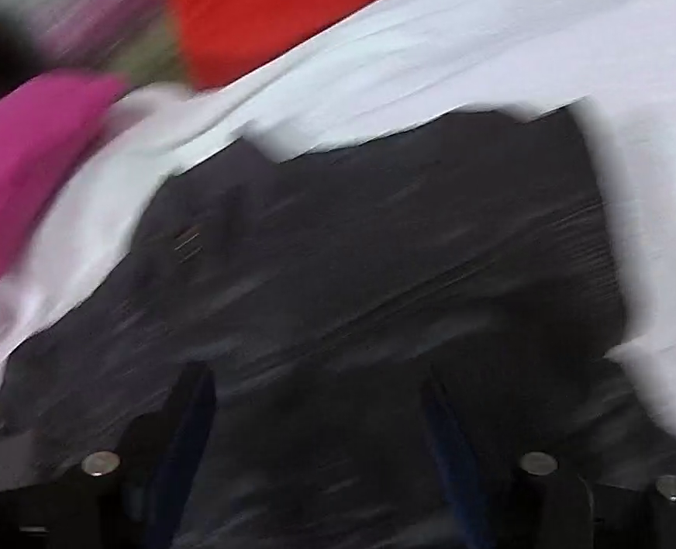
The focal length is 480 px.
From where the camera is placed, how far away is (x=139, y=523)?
6.8 centimetres

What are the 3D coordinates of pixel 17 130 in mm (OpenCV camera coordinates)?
(-382, -167, 454)

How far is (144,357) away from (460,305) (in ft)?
0.69

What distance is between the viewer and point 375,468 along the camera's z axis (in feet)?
0.58

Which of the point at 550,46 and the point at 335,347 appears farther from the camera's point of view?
the point at 550,46

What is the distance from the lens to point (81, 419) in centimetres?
29.1

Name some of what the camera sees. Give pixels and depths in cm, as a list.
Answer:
- pink garment (10, 181): 44.6 cm

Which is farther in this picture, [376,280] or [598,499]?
[376,280]

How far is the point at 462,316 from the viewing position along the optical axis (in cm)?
19.5

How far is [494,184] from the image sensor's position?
0.22 meters

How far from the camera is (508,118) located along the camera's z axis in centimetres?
23.7

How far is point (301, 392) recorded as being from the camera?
22.1cm

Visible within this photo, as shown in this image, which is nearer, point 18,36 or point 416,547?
point 416,547

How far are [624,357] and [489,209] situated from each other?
93 mm

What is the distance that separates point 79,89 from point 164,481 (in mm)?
543

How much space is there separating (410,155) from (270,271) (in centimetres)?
10.7

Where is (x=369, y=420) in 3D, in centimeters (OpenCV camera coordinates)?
(1.4, 6.2, 19.4)

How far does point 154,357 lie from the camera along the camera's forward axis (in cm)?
29.3
